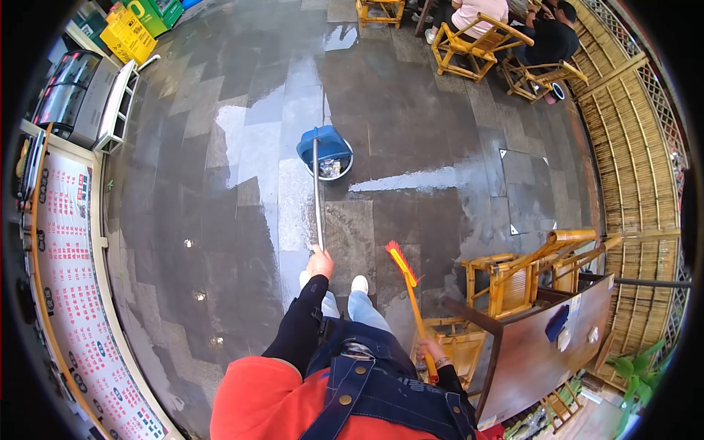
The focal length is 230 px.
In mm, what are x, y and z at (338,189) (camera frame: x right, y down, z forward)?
(-103, -200, 1447)

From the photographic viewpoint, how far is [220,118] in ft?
4.57

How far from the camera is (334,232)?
138.5 cm

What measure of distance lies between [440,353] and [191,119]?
84.32 inches

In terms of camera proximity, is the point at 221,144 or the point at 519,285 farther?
the point at 221,144

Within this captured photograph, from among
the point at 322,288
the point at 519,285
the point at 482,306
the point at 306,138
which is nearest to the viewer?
the point at 322,288

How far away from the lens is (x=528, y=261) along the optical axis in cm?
82.6

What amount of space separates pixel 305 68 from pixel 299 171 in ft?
2.97

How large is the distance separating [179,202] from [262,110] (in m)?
0.93

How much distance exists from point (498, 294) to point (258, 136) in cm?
184.7

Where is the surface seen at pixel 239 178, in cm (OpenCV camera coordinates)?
(-77.6, -28.6, 135.8)

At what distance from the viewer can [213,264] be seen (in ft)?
4.24

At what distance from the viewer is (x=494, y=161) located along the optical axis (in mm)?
1514

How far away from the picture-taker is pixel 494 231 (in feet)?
4.84

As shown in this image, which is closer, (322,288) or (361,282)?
(322,288)

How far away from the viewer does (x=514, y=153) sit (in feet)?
5.05

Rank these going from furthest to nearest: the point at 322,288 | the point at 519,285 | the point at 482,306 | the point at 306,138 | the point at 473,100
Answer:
1. the point at 473,100
2. the point at 482,306
3. the point at 519,285
4. the point at 306,138
5. the point at 322,288

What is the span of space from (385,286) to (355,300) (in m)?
0.28

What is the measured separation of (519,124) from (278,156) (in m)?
2.15

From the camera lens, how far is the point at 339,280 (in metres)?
1.37

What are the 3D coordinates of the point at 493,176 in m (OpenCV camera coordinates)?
(1.080, -0.350, 1.503)

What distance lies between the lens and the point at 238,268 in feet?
4.31
